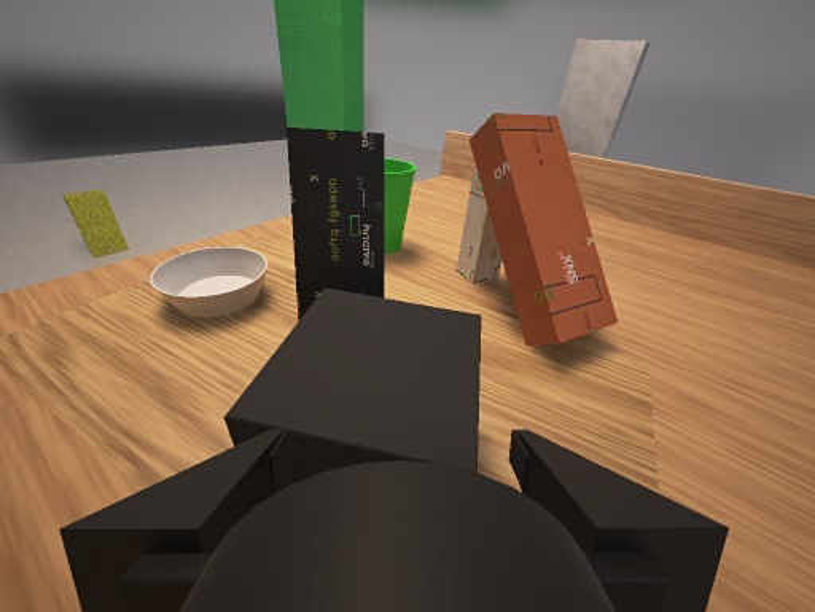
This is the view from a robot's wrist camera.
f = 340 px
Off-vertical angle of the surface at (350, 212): 21°
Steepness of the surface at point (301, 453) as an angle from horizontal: 90°
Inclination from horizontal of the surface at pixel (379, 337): 0°
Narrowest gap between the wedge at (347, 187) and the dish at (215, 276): 5.6 cm
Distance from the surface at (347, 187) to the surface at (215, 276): 22.7 cm
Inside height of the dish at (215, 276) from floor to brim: 3.0 cm
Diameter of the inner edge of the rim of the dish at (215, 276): 10.2 cm
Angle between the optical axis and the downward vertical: 56°
